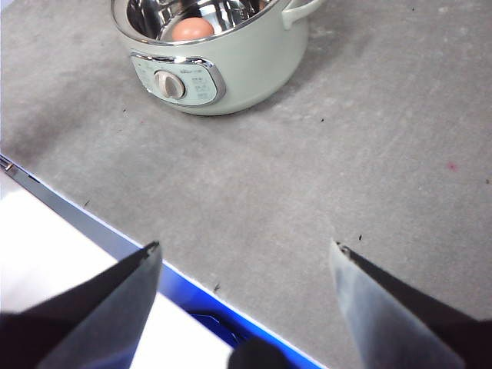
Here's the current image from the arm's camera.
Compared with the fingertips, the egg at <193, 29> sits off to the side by 7.7cm left.
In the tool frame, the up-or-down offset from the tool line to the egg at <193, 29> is 9.5cm up.
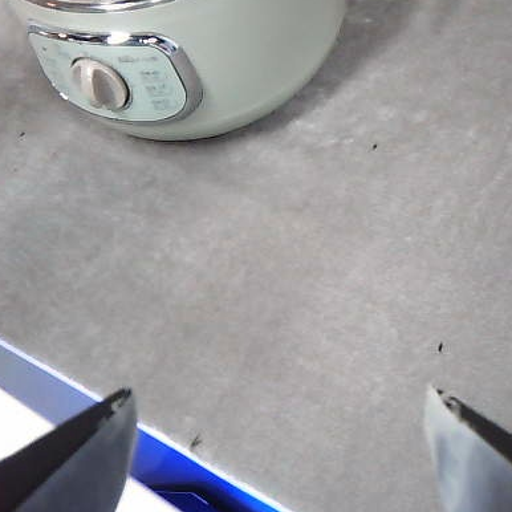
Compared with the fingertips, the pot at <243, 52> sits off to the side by 3.2cm left.
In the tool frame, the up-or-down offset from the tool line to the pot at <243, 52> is 7.4cm up.
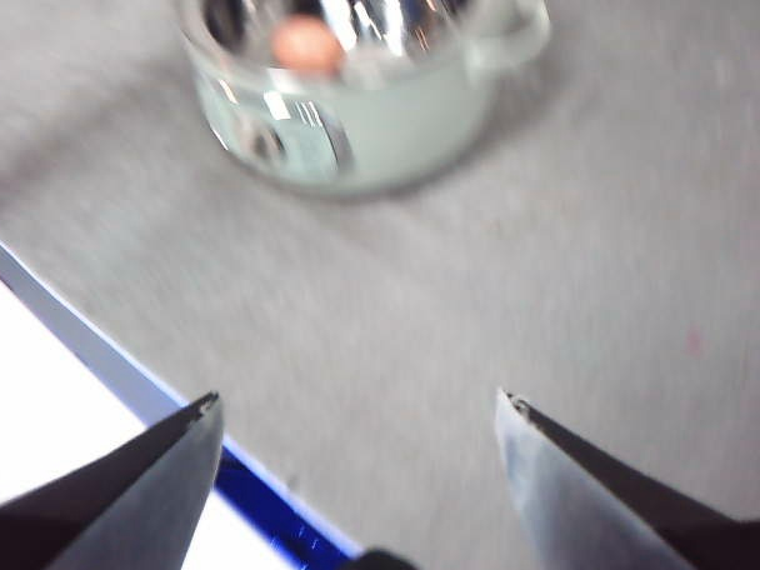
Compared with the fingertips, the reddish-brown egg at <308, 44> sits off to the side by 4.8cm left.
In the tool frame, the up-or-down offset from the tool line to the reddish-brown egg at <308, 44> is 9.7cm up.
